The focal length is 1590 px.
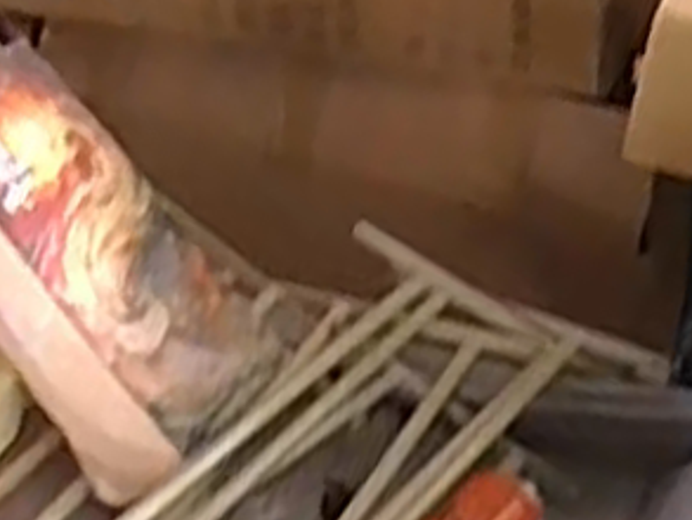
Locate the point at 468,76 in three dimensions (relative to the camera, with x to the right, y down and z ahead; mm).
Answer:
(107, -159, 1375)

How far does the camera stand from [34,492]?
1.057 m

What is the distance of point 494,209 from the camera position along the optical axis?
1427 millimetres

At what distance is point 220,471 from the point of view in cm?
103.9

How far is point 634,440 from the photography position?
1.123 metres

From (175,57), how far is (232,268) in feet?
1.058

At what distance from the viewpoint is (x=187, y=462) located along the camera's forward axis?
3.324 ft

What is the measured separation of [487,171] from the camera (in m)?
1.414

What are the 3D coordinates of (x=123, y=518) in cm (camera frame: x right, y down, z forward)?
(-13.5, 15.8, 97.8)

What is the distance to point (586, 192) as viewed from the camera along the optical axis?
1.376 m

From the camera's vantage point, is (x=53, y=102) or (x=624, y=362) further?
(x=624, y=362)

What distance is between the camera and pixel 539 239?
1.420 meters

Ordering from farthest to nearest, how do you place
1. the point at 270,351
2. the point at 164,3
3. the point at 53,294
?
the point at 164,3 > the point at 270,351 > the point at 53,294

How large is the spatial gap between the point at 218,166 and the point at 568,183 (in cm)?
36.7

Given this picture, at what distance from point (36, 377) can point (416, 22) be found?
517 mm

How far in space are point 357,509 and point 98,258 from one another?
0.237 meters

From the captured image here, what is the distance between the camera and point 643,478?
1.113 m

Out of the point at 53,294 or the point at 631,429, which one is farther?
the point at 631,429

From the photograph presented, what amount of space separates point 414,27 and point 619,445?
17.05 inches

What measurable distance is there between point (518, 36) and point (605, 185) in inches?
5.86

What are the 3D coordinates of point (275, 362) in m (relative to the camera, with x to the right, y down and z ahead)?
(-0.047, 0.069, 1.071)

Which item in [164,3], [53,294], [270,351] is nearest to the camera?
[53,294]

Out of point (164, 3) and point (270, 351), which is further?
point (164, 3)
